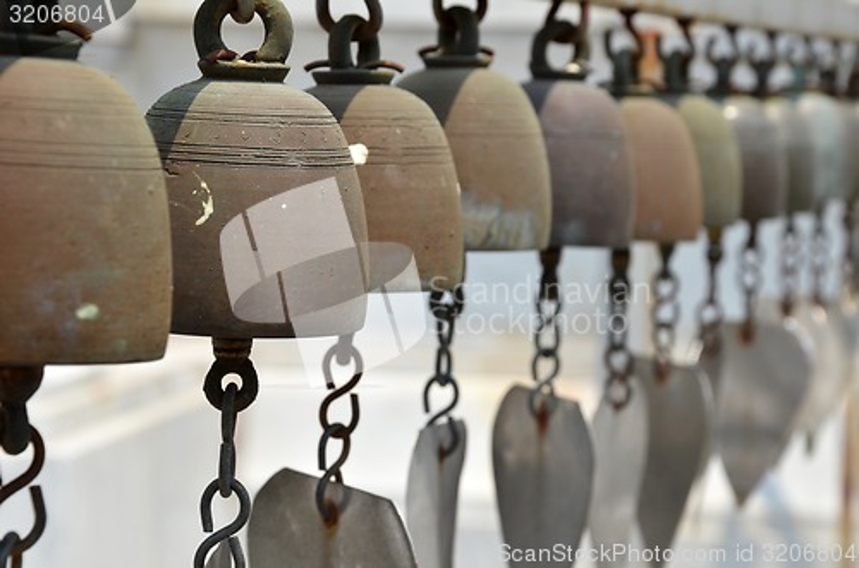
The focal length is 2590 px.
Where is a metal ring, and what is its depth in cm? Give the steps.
Position in the image: (232, 369)
Edge pixels: (203, 383), (258, 381)
Size in the image = √((258 - 203)² + (383 - 381)²) = 55 px
Actual size ≈ 3.0 cm
Depth = focal length × actual size / size in the image = 2590 × 3.0 / 55 = 141.3 cm
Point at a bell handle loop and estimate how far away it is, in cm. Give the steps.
Position in the image: (679, 59)
Edge pixels: (674, 91), (684, 16)
Size in the image = √((684 - 674)² + (91 - 16)²) = 76 px
Actual size ≈ 6.2 cm
Depth = focal length × actual size / size in the image = 2590 × 6.2 / 76 = 211.3 cm
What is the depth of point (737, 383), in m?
2.39
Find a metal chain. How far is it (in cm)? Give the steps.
Position in the image: (337, 428)
Edge pixels: (327, 524), (347, 337)
Size in the image = √((347 - 327)² + (524 - 337)²) = 188 px
Actual size ≈ 11.7 cm
Depth = focal length × actual size / size in the image = 2590 × 11.7 / 188 = 161.2 cm
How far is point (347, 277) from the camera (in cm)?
141.2
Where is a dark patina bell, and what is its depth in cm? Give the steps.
Position in the image: (394, 158)
Edge pixels: (342, 21), (442, 289)
Size in the image = √((442 - 342)² + (289 - 21)²) = 286 px
Actual size ≈ 17.1 cm
Depth = focal length × actual size / size in the image = 2590 × 17.1 / 286 = 154.9 cm
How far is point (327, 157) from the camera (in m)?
1.40
